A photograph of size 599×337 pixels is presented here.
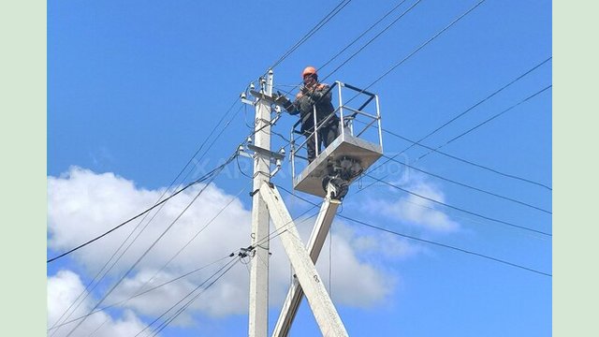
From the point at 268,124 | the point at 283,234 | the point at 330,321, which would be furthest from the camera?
the point at 268,124

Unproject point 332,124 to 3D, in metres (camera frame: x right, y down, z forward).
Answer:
(0.63, -0.84, 11.64)

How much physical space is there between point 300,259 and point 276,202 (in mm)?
1472

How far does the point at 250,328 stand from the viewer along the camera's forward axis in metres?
10.3

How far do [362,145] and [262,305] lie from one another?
3208 millimetres

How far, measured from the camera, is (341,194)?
10.8 meters

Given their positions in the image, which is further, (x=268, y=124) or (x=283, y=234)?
(x=268, y=124)

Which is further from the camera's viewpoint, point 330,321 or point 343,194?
point 343,194

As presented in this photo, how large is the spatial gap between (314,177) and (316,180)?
9cm

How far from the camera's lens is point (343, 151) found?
420 inches

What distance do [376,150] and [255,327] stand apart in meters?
3.66

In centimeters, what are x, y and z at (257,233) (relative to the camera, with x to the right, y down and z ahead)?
(-75, 117, 1108)

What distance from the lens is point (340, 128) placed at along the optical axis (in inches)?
446

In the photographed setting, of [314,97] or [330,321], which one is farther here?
[314,97]

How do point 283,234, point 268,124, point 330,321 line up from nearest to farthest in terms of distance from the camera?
point 330,321
point 283,234
point 268,124

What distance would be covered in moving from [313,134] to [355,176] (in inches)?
48.1

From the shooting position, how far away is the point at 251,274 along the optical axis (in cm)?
1070

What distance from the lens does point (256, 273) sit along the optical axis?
34.9 feet

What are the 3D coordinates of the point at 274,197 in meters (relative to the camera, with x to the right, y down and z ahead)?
(-0.45, 0.54, 11.32)

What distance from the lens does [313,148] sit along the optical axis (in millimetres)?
11805

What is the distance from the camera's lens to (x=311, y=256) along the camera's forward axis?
1064 centimetres

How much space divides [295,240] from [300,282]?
0.80 metres

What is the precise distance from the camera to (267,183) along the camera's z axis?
11656 millimetres
